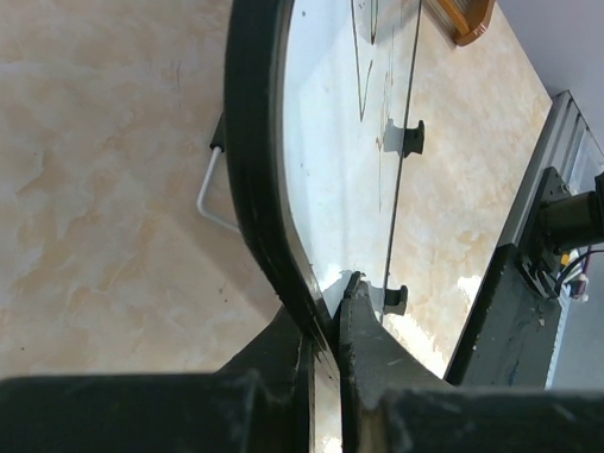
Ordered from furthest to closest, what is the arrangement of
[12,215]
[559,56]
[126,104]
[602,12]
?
[559,56] → [602,12] → [126,104] → [12,215]

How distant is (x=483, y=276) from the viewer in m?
0.46

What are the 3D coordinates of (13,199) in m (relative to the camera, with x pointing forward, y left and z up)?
(0.223, 0.135, 0.013)

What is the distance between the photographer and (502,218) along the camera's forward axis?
51.1 cm

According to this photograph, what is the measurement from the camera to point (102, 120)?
0.26m

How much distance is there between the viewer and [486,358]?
0.42 m

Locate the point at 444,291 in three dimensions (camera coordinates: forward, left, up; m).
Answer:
(0.413, -0.129, -0.059)

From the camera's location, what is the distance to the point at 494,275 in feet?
1.56

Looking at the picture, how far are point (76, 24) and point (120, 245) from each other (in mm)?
126

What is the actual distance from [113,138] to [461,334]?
33.1cm

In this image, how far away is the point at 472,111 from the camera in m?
0.53

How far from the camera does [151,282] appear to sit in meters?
0.25

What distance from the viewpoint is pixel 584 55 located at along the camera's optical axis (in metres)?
0.70

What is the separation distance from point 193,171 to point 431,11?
375mm

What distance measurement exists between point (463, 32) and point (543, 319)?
0.34 meters

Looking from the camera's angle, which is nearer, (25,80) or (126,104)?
(25,80)

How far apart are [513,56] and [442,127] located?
25.8cm

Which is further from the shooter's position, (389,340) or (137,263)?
(137,263)

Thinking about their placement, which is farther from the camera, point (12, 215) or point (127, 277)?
point (127, 277)

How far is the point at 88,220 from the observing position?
0.24 m

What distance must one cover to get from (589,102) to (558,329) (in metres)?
0.43

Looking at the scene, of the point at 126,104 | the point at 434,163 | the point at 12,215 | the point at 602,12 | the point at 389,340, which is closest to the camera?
the point at 389,340

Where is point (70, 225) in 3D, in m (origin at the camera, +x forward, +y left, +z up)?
(0.236, 0.115, 0.000)
